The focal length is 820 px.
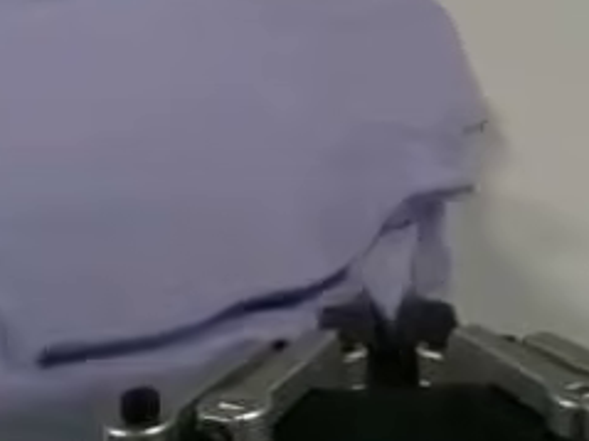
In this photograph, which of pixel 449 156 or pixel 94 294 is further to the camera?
pixel 449 156

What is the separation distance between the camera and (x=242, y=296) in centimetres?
29.3

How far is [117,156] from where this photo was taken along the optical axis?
35.5 cm

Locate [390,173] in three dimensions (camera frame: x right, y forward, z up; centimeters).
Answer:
(4.1, 33.8, 2.0)

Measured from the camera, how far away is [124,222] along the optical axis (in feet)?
1.066

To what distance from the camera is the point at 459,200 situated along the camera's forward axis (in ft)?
1.130

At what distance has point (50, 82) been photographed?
1.305 ft

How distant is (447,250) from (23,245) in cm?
15.9

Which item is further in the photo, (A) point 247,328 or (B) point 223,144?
(B) point 223,144

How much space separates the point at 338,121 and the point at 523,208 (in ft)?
0.301

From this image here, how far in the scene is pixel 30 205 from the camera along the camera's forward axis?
335 mm

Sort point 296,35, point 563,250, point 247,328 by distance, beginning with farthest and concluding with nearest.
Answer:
point 296,35 > point 563,250 > point 247,328

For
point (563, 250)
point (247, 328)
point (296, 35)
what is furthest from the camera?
point (296, 35)

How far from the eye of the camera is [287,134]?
363 millimetres

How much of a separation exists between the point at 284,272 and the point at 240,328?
2.9 centimetres

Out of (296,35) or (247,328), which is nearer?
(247,328)

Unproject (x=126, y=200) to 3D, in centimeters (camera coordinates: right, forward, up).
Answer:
(-6.5, 33.5, 0.8)

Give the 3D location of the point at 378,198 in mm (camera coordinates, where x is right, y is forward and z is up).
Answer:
(34, 326, 9)

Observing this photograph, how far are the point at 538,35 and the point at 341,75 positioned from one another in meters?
0.125

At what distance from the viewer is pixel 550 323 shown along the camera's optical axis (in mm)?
294

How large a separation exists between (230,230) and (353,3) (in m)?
0.195

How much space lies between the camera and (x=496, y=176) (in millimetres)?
356

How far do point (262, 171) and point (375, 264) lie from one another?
7.1 cm
